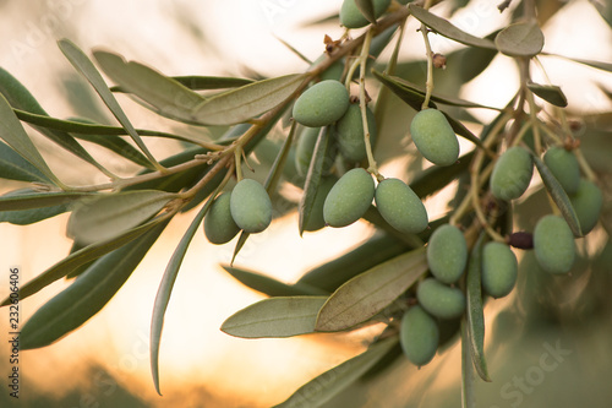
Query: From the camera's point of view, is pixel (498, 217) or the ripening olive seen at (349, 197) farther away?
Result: pixel (498, 217)
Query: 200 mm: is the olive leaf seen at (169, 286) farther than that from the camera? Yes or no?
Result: Yes.
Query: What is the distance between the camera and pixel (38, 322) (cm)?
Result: 33.4
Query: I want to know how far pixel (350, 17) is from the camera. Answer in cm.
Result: 33.2
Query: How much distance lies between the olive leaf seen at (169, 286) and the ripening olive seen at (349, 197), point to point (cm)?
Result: 6.7
